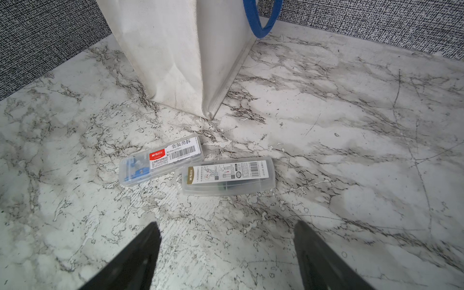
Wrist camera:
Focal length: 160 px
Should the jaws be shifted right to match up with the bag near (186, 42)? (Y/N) N
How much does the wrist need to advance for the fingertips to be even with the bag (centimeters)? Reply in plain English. 18 cm ahead.
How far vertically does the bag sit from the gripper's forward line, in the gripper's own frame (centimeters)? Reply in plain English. You need 10 cm up.
